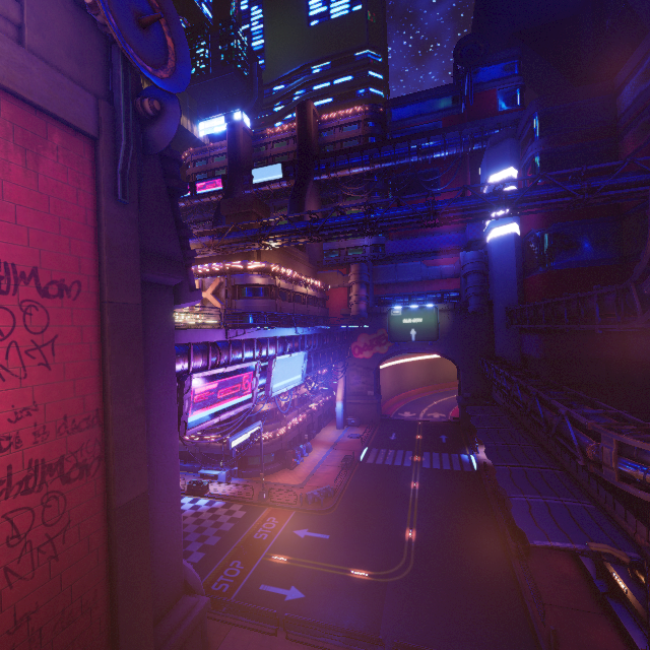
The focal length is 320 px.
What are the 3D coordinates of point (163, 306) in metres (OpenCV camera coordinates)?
(-6.68, -0.78, 13.41)

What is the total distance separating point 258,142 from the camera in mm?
69375

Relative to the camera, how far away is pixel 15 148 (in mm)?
8047

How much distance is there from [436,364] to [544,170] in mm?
49626

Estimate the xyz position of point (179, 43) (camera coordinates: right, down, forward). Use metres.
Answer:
(-5.20, -10.05, 11.59)

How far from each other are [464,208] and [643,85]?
2498 cm

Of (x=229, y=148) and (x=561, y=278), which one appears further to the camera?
(x=229, y=148)

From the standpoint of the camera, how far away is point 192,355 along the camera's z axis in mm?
16766

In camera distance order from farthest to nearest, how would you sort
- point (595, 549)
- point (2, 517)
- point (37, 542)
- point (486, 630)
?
point (486, 630) → point (595, 549) → point (37, 542) → point (2, 517)

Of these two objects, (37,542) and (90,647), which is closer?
(37,542)

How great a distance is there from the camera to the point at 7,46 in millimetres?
7801

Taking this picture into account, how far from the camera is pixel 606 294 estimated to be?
2025cm

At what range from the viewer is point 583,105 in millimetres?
36156

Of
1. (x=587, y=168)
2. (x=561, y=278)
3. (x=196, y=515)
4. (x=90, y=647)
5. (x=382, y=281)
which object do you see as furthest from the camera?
(x=382, y=281)

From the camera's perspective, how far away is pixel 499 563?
2114 centimetres

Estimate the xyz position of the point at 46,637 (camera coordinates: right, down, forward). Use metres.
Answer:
(-7.02, 7.86, 8.18)

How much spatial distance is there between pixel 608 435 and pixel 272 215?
214 feet

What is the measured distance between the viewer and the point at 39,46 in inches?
350

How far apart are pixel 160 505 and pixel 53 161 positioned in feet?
40.2

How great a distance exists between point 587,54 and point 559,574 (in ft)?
261

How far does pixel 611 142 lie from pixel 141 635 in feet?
176

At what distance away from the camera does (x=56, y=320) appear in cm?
874

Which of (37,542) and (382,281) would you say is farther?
(382,281)
